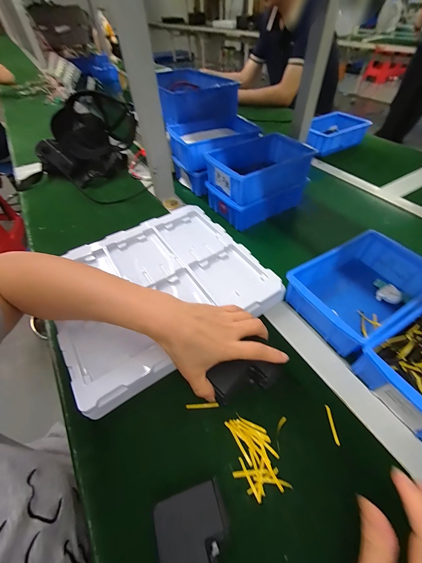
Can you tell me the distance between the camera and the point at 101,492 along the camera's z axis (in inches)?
9.57

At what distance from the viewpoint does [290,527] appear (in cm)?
22.5

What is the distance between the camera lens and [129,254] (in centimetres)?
45.0

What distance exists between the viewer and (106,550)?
0.729 feet

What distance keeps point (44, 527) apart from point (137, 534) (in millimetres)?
84

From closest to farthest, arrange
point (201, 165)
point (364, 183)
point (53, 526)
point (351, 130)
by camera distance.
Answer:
point (53, 526), point (201, 165), point (364, 183), point (351, 130)

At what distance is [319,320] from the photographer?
0.350 meters

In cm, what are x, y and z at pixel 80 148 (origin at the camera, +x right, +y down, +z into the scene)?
(-38.9, -39.7, 70.9)

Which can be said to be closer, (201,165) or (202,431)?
(202,431)

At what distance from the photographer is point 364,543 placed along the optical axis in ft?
0.597

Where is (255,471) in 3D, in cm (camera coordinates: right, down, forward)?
(4.8, 20.4, 25.4)

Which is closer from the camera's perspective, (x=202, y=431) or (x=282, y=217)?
(x=202, y=431)

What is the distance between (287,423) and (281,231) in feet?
1.434

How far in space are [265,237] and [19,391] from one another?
4.250ft

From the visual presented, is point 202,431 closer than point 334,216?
Yes

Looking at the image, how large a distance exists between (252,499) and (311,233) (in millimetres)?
541

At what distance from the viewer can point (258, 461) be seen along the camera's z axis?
0.851 feet

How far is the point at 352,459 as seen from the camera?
0.843 ft

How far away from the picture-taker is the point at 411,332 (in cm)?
33.6

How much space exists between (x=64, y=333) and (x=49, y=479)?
164 mm

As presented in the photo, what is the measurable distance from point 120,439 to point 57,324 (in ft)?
0.580

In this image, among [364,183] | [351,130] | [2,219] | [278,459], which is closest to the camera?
[278,459]

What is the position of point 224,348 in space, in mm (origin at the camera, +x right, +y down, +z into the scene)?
(15, 76, 268)
